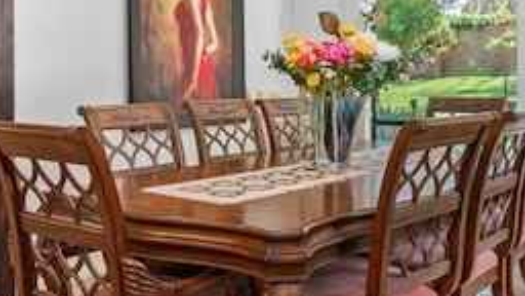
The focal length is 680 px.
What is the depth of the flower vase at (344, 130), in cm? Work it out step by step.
Edge pixels: (348, 93), (331, 165)
Real size: about 29.8 cm
Size in pixels = sqrt((348 - 331)^2 + (165 - 93)^2) = 74 px
Depth = focal length * real size / size in pixels = 680 * 29.8 / 74 = 273.8 cm
